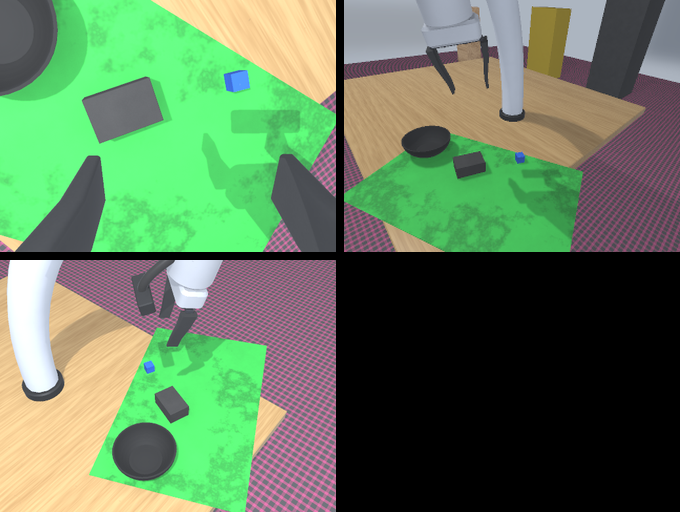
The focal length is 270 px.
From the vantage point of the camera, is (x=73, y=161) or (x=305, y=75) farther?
(x=305, y=75)

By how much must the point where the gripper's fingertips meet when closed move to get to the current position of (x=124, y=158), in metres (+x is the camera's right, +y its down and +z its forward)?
(-0.056, 0.018, 0.205)

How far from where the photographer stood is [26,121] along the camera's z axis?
27.1 cm

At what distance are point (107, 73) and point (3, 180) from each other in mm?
153

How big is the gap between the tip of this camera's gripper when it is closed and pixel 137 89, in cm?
17.5

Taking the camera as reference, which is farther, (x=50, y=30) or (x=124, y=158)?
(x=124, y=158)

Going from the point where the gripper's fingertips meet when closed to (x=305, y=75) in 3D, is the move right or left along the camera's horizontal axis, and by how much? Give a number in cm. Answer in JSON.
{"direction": "right", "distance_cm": 15.8}

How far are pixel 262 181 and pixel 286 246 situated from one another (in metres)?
1.27

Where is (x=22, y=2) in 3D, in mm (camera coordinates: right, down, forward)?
(-131, -111, 244)

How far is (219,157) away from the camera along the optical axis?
1.065ft

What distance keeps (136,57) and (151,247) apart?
224 millimetres

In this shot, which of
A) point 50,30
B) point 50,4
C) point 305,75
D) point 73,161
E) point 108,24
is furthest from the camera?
point 305,75

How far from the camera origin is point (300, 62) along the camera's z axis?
12.66 inches

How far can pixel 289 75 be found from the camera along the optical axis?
1.057 feet

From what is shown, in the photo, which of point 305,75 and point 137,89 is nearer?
point 137,89

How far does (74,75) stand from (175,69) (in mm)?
104

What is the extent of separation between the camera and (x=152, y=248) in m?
0.33

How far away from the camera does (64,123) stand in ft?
0.92

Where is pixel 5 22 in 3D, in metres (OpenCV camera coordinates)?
(-0.148, -0.094, 0.247)

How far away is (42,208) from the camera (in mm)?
293

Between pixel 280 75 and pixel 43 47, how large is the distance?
0.841 ft

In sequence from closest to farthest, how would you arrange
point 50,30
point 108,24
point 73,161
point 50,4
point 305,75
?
point 50,4, point 50,30, point 108,24, point 73,161, point 305,75

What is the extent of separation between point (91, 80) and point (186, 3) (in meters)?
0.13

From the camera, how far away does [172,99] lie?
0.30m

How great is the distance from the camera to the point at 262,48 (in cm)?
30.8

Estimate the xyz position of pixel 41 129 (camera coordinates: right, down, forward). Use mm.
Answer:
(-128, 3, 276)
